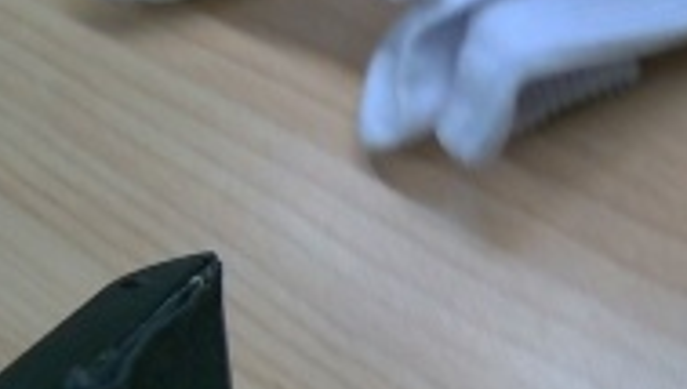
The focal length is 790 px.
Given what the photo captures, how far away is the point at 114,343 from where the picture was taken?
76 millimetres

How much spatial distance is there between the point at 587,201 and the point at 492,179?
23 mm

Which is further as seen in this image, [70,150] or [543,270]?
[70,150]

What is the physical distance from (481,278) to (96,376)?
116 millimetres

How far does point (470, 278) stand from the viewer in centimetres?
17.5

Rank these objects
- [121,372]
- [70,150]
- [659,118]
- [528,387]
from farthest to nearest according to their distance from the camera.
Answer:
[70,150] → [659,118] → [528,387] → [121,372]

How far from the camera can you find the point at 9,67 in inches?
9.92

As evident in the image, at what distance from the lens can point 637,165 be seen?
178 millimetres

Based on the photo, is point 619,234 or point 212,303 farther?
point 619,234

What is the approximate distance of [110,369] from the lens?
0.238 ft

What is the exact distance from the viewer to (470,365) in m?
0.165

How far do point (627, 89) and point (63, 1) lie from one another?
0.171 metres

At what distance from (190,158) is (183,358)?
0.137m

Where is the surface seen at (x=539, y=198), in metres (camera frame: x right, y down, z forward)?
(0.046, 0.001, 0.181)

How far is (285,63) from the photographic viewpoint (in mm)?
224

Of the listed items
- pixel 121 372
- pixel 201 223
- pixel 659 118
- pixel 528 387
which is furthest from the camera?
pixel 201 223

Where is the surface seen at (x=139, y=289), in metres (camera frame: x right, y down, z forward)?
(-0.020, 0.010, 0.087)

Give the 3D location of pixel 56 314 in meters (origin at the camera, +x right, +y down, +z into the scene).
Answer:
(-0.066, 0.029, 0.201)

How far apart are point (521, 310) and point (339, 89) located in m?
0.081

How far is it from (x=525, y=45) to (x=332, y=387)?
0.278ft

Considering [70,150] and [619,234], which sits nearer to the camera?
[619,234]

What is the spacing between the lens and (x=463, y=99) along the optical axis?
178 millimetres

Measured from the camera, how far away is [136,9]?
25.1 centimetres
